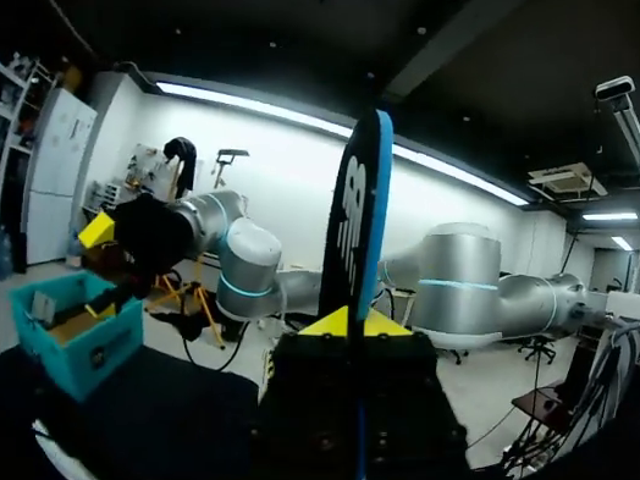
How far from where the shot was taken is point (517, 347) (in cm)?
305.4

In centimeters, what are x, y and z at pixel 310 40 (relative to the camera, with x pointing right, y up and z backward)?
(-18.5, 224.6, -229.7)

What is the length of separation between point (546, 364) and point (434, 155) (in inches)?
141.54

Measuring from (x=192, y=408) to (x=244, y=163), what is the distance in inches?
117.42

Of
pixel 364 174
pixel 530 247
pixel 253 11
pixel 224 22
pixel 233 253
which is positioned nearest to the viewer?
pixel 364 174

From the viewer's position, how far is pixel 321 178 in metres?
3.176

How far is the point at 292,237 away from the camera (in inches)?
124.51

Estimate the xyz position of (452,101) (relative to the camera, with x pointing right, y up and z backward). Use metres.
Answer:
(1.723, 1.824, -2.724)

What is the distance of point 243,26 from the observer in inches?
84.19

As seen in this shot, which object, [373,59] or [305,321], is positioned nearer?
[373,59]

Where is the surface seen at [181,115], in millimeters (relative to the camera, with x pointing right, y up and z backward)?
(-2036, 1680, -2961)

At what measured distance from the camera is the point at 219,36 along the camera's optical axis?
2333 millimetres

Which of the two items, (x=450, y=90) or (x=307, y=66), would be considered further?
(x=307, y=66)

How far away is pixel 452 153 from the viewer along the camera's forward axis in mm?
3154

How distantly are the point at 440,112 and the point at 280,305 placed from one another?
3.659 meters

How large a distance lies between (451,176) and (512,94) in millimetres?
1628

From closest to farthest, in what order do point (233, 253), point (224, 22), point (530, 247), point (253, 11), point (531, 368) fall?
point (233, 253)
point (253, 11)
point (224, 22)
point (531, 368)
point (530, 247)

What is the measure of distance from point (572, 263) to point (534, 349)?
3.187 m

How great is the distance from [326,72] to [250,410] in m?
3.464

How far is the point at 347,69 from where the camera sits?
2.696 meters

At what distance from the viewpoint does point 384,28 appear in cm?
184.9

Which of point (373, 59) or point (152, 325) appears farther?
point (373, 59)

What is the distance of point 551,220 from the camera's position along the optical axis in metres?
3.614
